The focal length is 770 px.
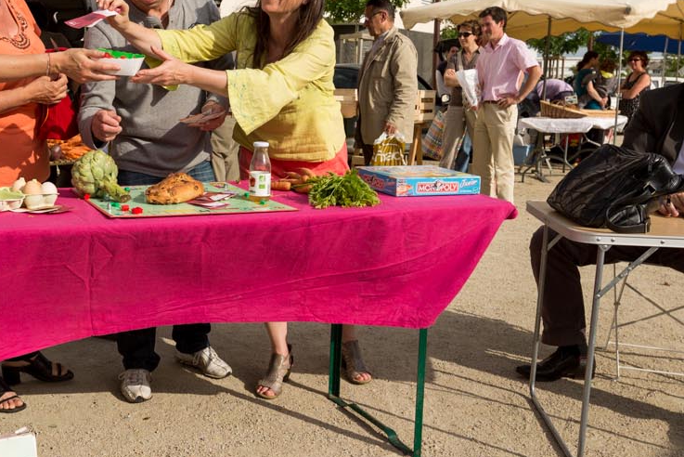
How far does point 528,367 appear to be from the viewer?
13.5 ft

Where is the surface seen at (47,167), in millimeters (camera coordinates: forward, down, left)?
(3043, -250, 1216)

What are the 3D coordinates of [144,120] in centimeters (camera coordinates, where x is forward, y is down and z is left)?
(311, -45, 82)

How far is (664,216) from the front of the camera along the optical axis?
3394 mm

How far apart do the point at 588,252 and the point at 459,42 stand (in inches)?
264

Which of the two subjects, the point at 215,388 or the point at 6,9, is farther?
the point at 215,388

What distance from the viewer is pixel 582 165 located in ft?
10.9

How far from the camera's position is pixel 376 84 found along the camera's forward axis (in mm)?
6378

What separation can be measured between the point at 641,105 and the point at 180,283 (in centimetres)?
244

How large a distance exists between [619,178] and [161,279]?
1.76 meters

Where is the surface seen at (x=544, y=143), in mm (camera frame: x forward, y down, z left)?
(11812, -1259, -2893)

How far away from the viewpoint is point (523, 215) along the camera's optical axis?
28.5ft

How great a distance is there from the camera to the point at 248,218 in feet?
8.33

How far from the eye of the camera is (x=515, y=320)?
4.95 meters

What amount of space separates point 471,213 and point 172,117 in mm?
1262

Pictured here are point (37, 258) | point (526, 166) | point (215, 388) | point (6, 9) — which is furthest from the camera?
point (526, 166)

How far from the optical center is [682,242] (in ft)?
9.62

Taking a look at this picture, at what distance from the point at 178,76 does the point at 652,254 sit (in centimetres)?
214

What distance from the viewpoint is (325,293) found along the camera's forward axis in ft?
9.22

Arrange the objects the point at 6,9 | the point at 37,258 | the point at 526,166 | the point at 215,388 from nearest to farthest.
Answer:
the point at 37,258, the point at 6,9, the point at 215,388, the point at 526,166

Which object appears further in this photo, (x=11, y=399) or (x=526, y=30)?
(x=526, y=30)

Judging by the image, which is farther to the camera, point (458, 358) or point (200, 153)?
point (458, 358)

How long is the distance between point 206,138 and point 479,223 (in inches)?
48.7
